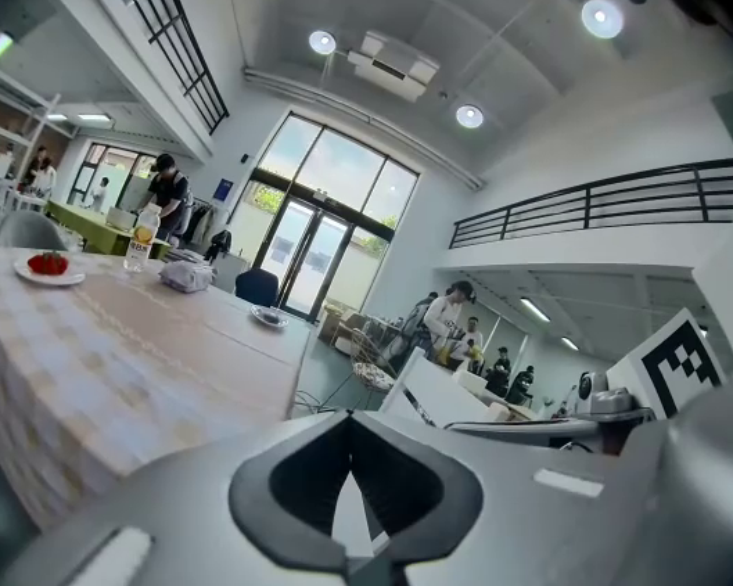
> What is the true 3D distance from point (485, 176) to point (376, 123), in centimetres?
283.9 centimetres.
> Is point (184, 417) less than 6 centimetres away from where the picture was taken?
No.
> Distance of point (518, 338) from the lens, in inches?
214.2 inches.
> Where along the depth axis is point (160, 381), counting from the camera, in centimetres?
16.2 centimetres.
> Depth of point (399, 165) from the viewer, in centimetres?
469.4 centimetres.
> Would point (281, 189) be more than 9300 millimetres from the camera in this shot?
No.
